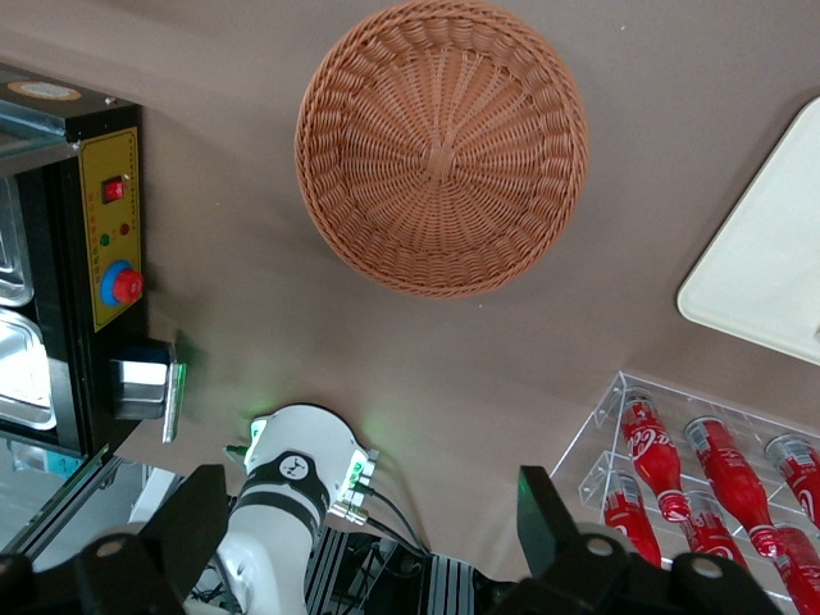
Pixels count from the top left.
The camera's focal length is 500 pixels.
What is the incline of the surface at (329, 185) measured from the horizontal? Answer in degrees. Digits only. 63
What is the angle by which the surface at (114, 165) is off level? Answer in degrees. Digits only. 90
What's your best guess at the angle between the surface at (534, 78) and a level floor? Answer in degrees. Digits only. 59
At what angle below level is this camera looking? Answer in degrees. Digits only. 61
